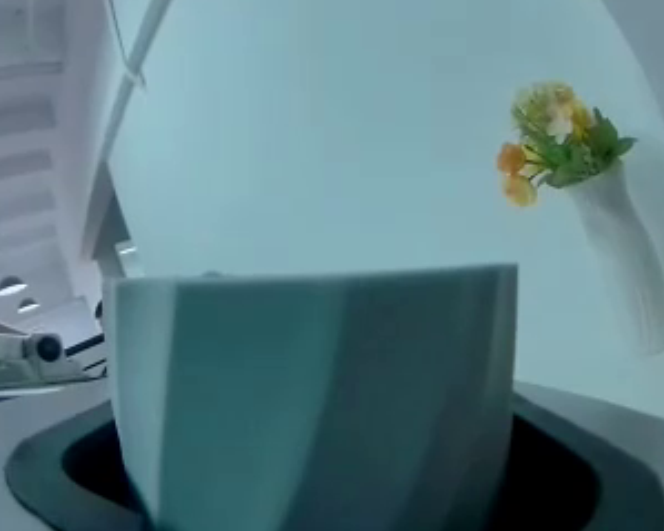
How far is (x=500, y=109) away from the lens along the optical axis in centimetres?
46.5

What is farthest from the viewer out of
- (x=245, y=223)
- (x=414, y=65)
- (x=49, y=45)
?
(x=49, y=45)

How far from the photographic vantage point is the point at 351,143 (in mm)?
680

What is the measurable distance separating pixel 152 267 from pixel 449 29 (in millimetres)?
1996

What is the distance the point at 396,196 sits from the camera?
66.2 cm

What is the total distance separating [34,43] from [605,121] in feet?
11.291

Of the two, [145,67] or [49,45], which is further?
[49,45]

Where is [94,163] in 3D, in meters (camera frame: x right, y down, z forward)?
(-1.685, -0.662, 1.987)

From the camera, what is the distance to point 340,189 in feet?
2.458

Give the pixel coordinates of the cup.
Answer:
[312, 487]

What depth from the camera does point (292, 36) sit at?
0.663 meters

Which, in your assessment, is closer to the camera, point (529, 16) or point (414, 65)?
point (529, 16)

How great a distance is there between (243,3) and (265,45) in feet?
0.528

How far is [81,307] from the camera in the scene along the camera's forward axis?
207.58 inches

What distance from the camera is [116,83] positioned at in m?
1.323

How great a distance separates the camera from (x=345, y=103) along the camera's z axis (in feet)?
2.134

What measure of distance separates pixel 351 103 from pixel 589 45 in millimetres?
447

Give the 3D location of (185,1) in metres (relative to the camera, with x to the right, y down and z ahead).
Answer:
(-0.509, -0.882, 0.862)
